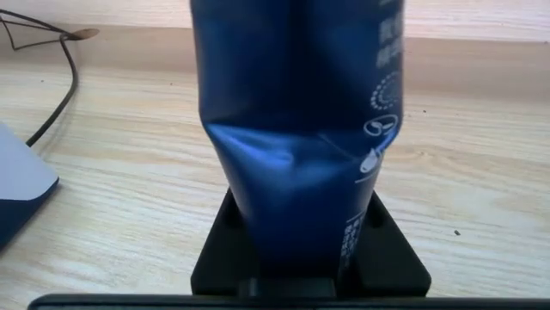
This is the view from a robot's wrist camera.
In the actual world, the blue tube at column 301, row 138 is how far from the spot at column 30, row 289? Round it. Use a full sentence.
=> The 3D distance between the blue tube at column 301, row 138 and the spot at column 30, row 289 comes to 21 centimeters.
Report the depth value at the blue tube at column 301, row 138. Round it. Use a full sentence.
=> The blue tube at column 301, row 138 has a depth from the camera of 5 centimeters.
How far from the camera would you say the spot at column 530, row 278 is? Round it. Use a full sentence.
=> From the lens, the spot at column 530, row 278 is about 16 centimeters away.
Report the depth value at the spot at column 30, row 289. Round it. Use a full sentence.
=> In camera coordinates, the spot at column 30, row 289 has a depth of 17 centimeters.
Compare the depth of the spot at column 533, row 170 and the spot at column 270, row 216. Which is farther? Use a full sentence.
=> In this photo, of the spot at column 533, row 170 and the spot at column 270, row 216, the more distant one is the spot at column 533, row 170.
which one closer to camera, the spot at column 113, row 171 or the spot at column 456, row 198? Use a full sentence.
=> Of the spot at column 113, row 171 and the spot at column 456, row 198, the camera is closer to the spot at column 456, row 198.
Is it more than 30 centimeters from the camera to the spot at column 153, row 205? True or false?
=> false
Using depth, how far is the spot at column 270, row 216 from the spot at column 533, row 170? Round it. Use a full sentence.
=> The distance of the spot at column 270, row 216 from the spot at column 533, row 170 is about 24 centimeters.
